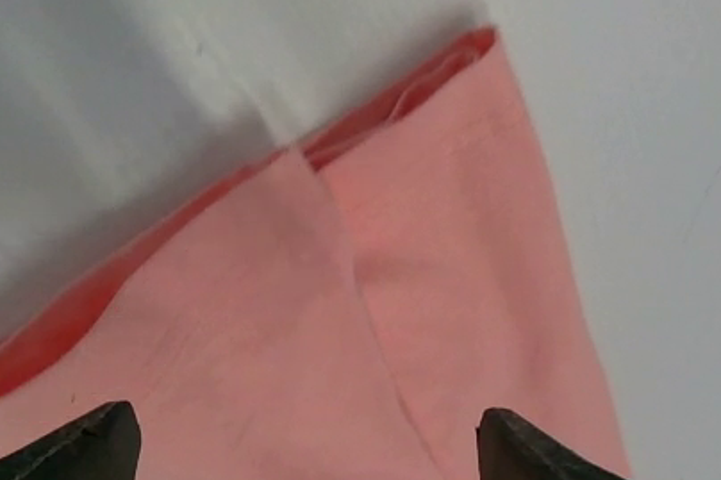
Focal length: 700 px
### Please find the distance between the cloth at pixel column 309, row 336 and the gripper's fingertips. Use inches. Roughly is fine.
3 in

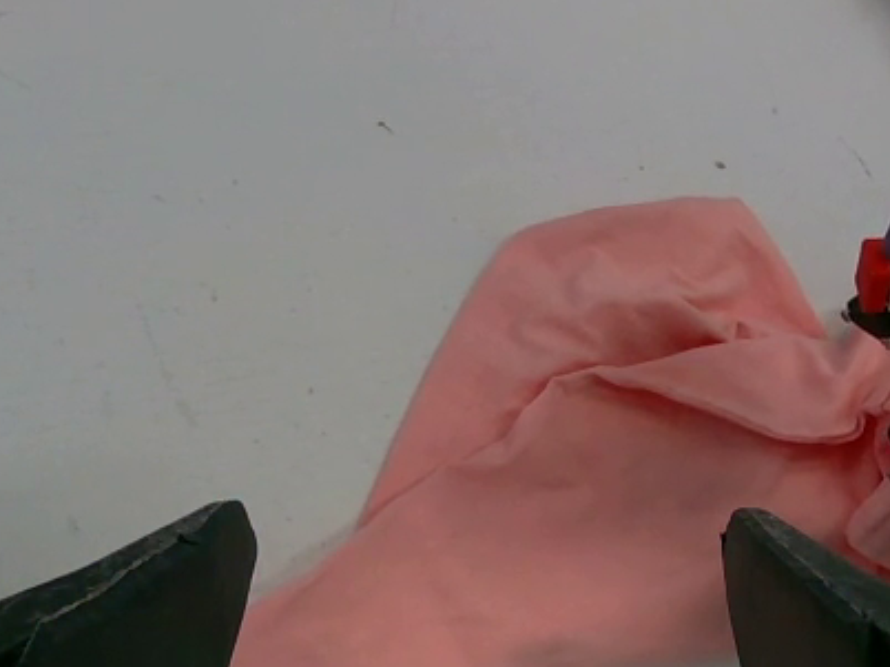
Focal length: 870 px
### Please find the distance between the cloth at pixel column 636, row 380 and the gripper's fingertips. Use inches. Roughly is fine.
11 in

